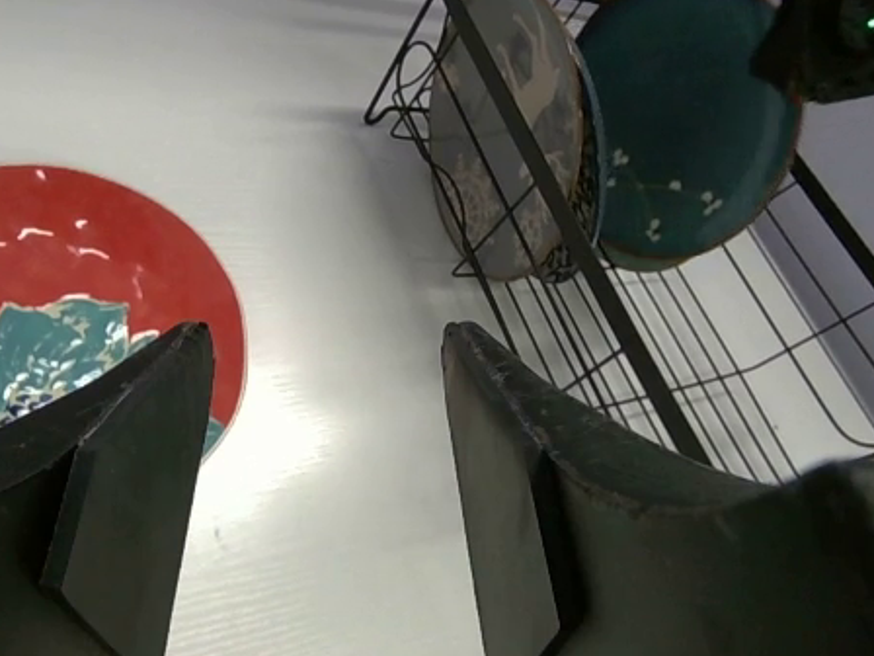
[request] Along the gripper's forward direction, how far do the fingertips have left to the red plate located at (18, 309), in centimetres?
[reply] 15.1 cm
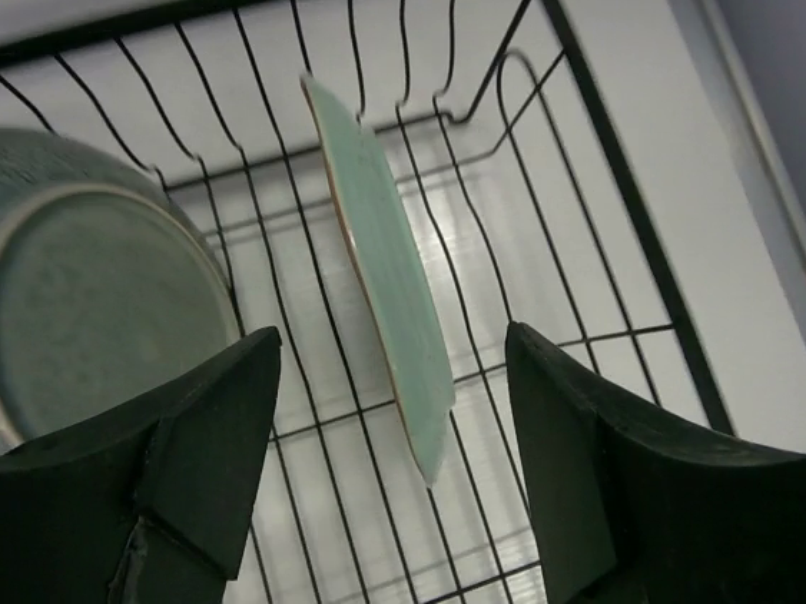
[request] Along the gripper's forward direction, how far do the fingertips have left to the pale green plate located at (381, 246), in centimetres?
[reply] 6.2 cm
